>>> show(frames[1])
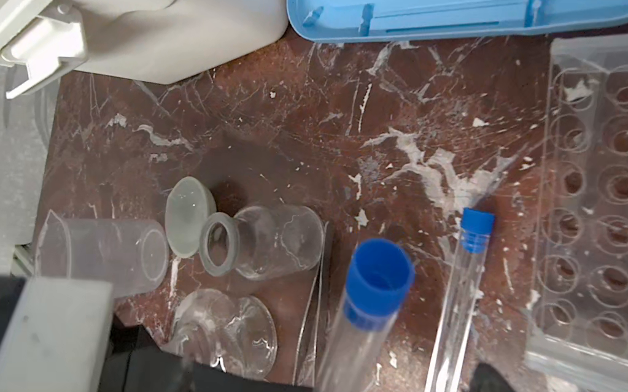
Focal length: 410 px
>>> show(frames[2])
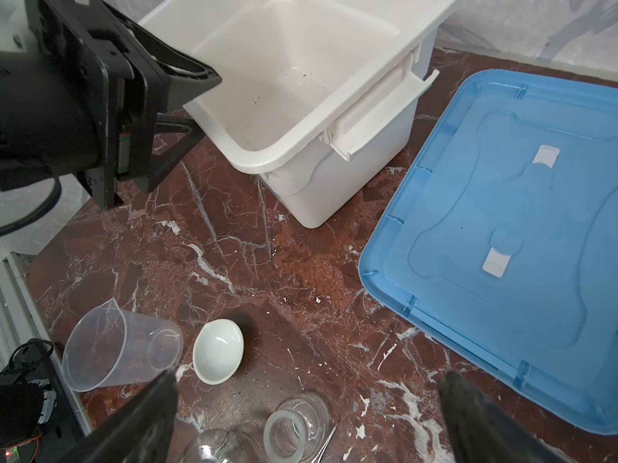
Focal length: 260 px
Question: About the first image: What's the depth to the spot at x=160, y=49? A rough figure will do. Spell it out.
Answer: Three hundred twenty-two millimetres.

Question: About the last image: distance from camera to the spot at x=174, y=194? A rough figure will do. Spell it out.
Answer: Four hundred forty-six millimetres.

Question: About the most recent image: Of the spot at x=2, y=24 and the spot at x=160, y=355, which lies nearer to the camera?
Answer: The spot at x=2, y=24.

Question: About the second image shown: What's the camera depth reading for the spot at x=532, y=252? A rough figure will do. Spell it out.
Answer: Two hundred seventy-one millimetres.

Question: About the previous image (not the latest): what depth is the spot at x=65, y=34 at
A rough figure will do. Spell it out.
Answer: Two hundred forty-seven millimetres.

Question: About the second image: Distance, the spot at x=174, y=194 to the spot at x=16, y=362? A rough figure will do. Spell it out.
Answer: Three hundred twenty-two millimetres.

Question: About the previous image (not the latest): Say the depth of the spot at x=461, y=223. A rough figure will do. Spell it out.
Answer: Two hundred twenty-six millimetres.

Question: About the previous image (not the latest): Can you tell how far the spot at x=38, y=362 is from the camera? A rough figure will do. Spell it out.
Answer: Ninety-seven millimetres.

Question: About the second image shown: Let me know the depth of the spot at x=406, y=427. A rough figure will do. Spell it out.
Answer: Two hundred forty-six millimetres.

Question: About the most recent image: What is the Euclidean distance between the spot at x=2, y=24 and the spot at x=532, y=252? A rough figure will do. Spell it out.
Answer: Four hundred fifty-four millimetres.

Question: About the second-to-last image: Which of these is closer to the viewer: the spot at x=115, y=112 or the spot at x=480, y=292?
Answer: The spot at x=480, y=292.

